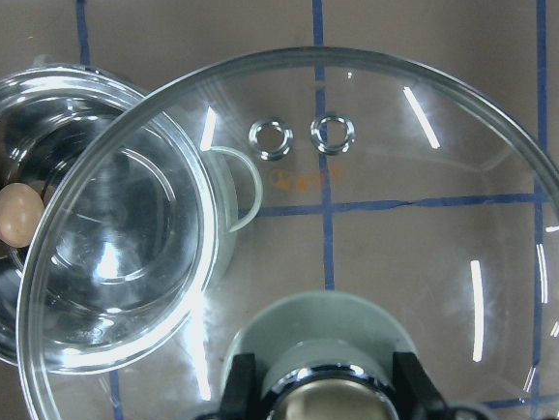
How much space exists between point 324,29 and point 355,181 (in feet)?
0.527

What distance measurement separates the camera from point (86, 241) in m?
0.448

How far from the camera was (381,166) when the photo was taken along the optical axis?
1.560ft

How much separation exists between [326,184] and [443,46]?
0.188m

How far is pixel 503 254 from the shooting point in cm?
48.4

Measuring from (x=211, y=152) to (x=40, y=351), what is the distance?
0.229 metres

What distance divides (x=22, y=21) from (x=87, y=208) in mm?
205

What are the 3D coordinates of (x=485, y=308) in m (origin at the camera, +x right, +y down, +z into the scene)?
(0.230, 0.110, 0.490)

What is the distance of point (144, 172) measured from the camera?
17.24 inches

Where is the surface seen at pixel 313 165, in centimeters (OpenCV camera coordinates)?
(3.7, -4.8, 47.6)

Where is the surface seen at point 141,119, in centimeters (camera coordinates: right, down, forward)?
(-5.8, -3.8, 19.1)

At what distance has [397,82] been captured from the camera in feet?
0.631

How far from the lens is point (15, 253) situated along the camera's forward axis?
438 mm

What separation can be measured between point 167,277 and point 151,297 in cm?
2.4

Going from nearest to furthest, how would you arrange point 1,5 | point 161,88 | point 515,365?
point 161,88 < point 1,5 < point 515,365

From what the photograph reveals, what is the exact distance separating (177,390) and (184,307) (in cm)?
18.0

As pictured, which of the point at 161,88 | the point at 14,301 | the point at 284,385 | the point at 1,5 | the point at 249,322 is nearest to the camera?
the point at 284,385

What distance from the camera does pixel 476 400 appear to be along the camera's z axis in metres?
0.500

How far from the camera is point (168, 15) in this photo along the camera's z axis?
0.462 metres

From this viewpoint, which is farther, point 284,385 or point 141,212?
point 141,212

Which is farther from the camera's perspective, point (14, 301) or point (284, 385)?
point (14, 301)

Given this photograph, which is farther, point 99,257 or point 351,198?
point 351,198

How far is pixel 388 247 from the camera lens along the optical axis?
1.587 feet
